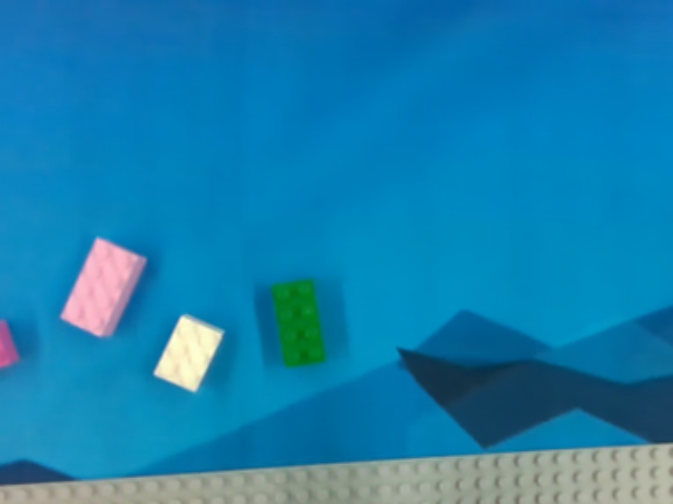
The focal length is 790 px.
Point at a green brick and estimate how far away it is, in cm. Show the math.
Pixel: (296, 301)
Edge pixels: (292, 283), (306, 364)
Size in the image = √((306 − 292)² + (364 − 283)²) = 82 px
Physical size ≈ 3.1 cm
Depth = focal length × physical size ÷ size in the image = 790 × 3.1 ÷ 82 = 29.9 cm
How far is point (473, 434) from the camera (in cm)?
31.6
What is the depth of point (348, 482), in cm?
31.3
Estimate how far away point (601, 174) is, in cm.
31.1
